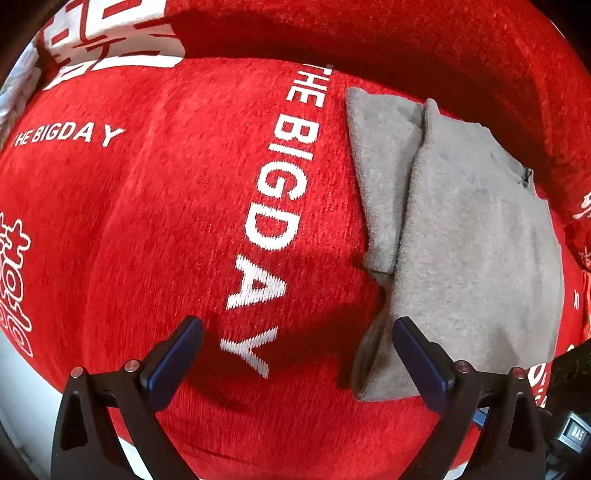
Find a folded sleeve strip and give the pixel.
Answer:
[384, 166]

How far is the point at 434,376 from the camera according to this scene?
0.200 ft

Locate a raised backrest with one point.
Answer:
(406,37)

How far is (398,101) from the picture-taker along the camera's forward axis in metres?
0.182

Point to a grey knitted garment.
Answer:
[476, 236]

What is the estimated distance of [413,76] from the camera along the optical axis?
0.606 ft

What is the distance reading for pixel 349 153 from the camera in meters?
0.173

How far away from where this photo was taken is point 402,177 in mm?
162

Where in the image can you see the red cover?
(147, 222)

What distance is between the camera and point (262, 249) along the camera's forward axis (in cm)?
15.2

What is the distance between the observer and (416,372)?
0.077m
